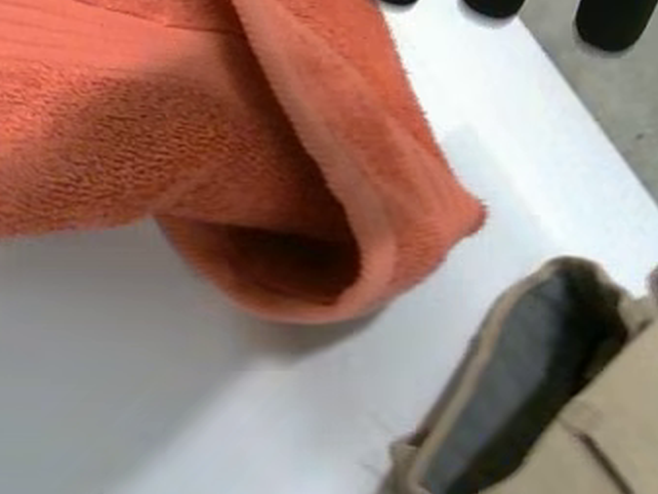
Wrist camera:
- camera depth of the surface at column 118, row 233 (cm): 24.3
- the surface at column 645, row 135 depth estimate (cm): 55.9
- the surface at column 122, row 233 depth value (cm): 24.2
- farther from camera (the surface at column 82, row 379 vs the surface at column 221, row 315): surface at column 221, row 315
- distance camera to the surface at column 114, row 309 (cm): 22.8
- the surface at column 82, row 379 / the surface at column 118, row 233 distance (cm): 5.1
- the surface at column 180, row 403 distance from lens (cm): 22.9
